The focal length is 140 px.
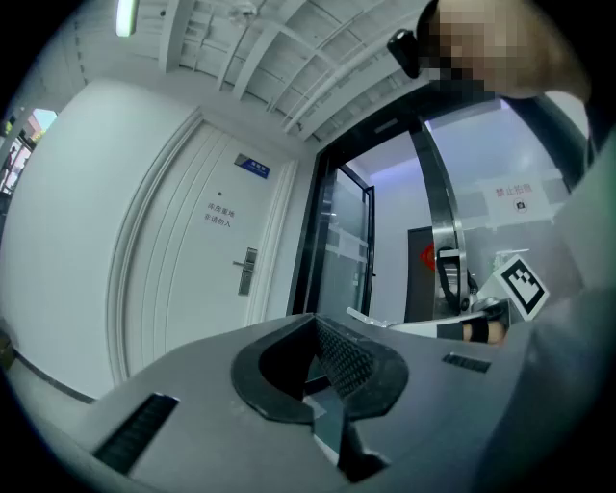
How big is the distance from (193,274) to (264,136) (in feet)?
4.275

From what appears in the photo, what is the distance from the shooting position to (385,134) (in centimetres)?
115.4

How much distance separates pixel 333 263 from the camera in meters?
1.251

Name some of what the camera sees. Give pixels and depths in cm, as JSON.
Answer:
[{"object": "lock plate", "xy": [245, 272], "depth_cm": 95.0}]

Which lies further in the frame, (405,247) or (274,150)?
(405,247)

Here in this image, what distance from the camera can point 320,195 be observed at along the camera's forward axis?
4.410ft

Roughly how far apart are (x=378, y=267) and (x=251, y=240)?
3.540 metres

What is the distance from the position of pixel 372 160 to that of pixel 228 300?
4678 millimetres

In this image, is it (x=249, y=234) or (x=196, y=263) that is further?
(x=249, y=234)

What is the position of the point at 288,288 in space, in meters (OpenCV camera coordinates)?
(-0.170, 0.341, 1.116)

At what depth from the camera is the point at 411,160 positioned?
11.133 ft

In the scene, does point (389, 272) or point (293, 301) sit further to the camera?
point (389, 272)

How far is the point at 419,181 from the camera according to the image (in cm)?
324.5

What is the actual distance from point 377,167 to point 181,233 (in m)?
4.703

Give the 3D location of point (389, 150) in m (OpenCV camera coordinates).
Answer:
(2.186, -2.609, 3.285)

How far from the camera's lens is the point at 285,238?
1.167 m

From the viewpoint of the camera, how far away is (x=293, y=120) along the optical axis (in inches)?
47.70

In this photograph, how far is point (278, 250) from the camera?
3.632 feet
